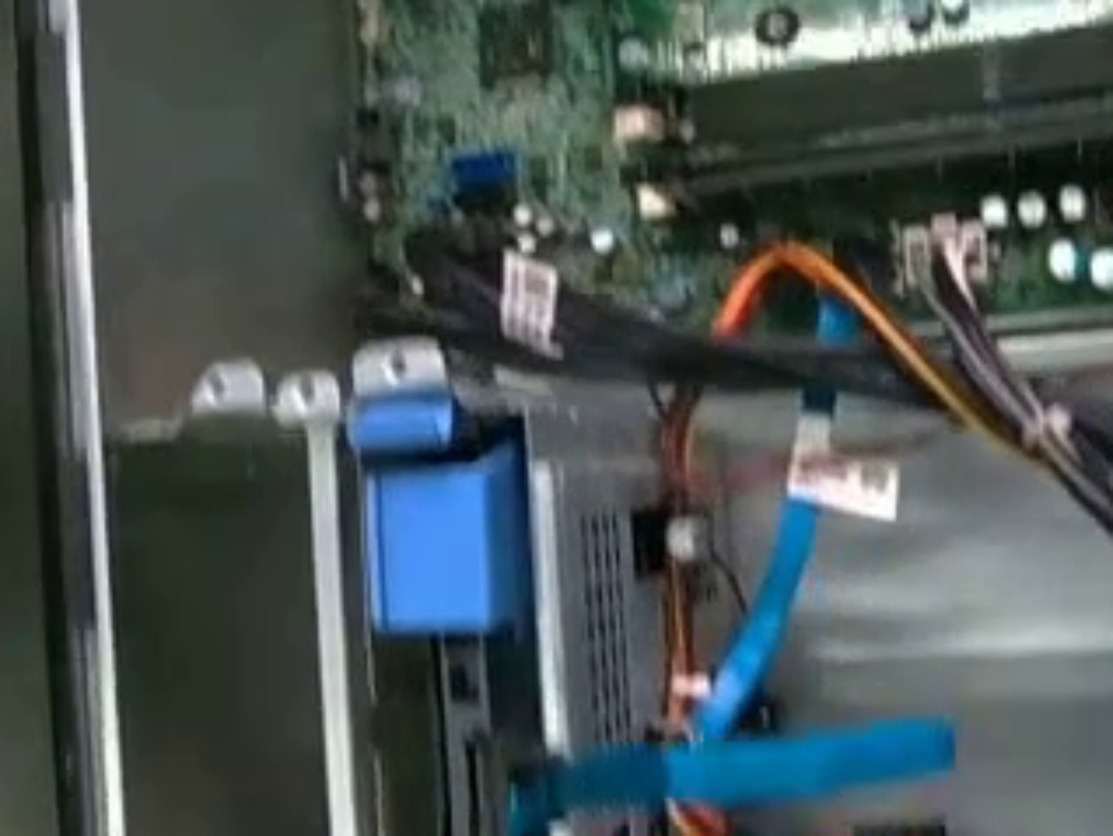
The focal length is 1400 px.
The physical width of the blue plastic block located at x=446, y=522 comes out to 28 millimeters.
